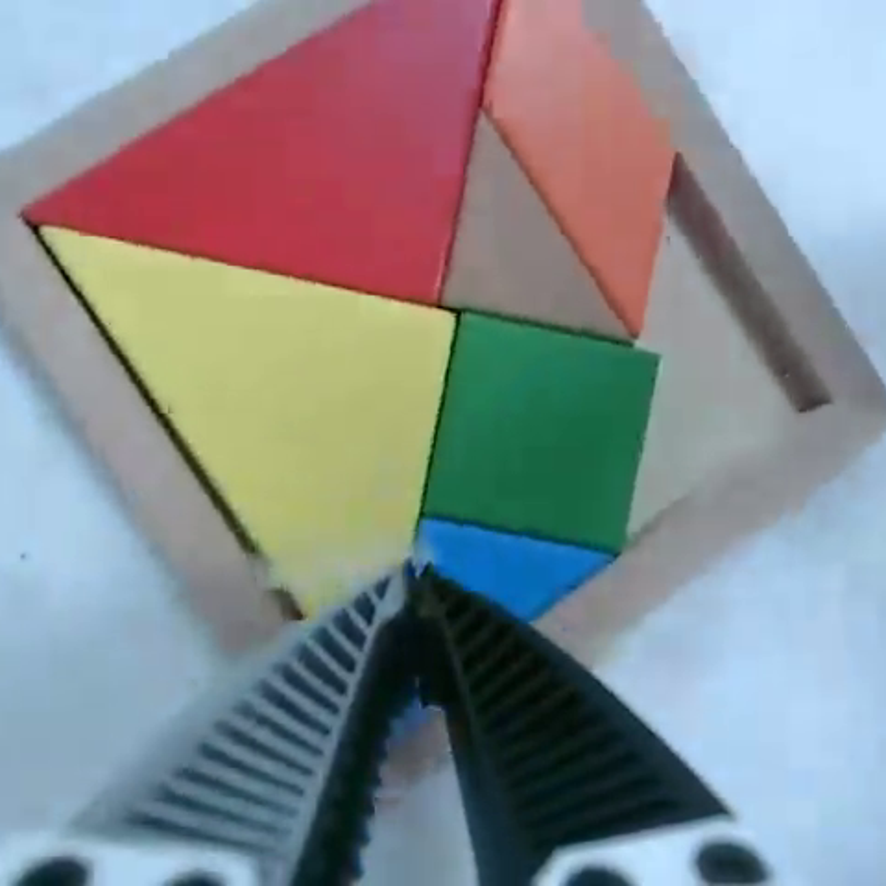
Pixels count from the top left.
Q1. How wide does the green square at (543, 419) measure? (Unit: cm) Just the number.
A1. 3.3

